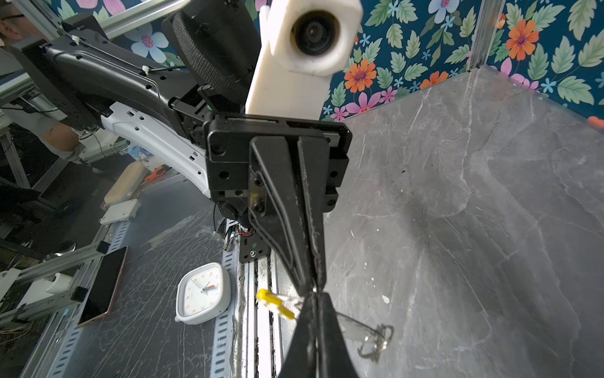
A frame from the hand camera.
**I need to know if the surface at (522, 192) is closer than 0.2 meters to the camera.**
no

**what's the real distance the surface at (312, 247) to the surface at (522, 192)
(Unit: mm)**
Straight line: 487 millimeters.

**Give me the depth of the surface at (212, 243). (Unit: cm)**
It's roughly 51.6 centimeters from the lens.

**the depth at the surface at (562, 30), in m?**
0.465 meters or so.

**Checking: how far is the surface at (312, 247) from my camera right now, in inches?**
About 4.0 inches.

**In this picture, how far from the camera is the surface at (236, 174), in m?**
It's about 0.144 meters away.

